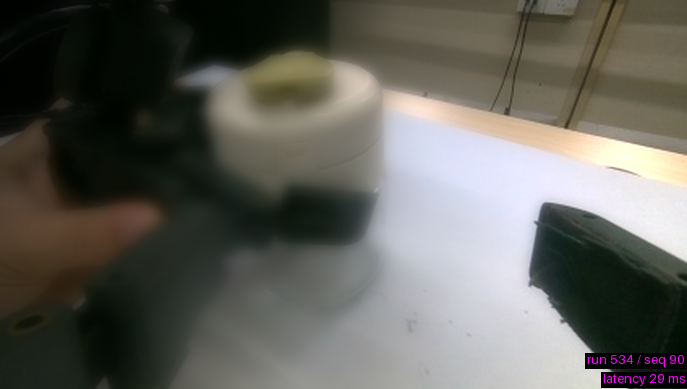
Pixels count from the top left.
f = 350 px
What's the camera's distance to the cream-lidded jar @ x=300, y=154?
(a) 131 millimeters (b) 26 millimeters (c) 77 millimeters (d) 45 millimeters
(a)
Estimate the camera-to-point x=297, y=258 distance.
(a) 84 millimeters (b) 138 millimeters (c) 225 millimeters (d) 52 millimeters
(c)
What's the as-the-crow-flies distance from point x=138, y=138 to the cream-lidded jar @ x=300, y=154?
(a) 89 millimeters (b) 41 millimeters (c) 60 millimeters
(c)
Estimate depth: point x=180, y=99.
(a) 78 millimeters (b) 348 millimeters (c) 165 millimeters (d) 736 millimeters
(c)
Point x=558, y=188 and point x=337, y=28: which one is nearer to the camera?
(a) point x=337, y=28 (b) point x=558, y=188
(b)
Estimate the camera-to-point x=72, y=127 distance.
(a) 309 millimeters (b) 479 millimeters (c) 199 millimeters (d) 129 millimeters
(d)
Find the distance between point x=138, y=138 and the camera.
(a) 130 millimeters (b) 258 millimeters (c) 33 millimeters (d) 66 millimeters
(a)
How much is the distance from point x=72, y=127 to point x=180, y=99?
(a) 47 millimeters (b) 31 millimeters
(a)
